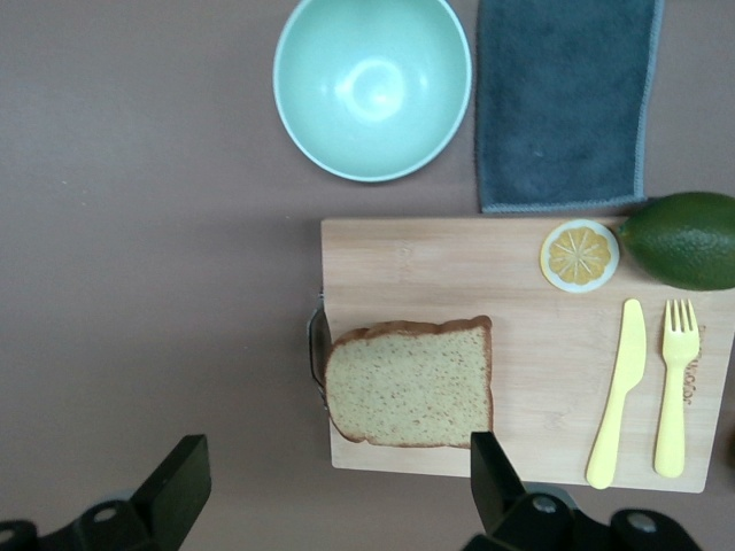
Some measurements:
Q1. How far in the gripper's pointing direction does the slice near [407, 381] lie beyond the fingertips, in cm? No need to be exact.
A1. 21

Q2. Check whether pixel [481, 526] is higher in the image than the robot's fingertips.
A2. no

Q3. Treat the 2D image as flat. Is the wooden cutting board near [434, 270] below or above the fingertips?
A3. above

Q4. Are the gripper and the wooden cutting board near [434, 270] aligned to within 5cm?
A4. no

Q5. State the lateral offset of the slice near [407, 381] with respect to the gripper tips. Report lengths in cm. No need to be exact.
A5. right by 4

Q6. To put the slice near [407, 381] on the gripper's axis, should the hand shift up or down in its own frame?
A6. down

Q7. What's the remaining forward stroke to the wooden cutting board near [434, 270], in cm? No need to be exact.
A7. 21

